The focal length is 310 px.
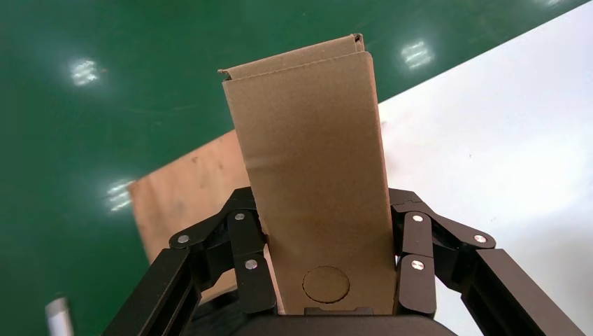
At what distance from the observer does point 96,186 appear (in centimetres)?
70.0

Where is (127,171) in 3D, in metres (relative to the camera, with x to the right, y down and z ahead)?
(-0.391, 0.000, 0.698)

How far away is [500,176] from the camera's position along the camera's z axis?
1.943 ft

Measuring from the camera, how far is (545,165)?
23.04 inches

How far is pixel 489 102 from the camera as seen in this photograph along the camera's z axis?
0.606m

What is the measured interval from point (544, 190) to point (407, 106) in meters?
0.306

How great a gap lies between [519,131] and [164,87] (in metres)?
0.763

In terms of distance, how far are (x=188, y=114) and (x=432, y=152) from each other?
53.4 cm

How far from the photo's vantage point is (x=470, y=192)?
595 mm

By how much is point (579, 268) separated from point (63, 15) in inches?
48.62

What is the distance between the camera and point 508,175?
0.591m

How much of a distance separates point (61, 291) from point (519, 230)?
0.987 meters

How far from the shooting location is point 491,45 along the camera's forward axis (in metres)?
0.627

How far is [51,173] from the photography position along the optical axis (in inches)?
27.96

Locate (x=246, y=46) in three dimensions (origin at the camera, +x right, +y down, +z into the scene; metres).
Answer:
(-0.114, -0.281, 0.682)

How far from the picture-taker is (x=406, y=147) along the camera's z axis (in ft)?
2.016

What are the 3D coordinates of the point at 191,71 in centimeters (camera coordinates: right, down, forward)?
(-24.3, -23.1, 69.5)

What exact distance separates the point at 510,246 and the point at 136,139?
0.821 meters
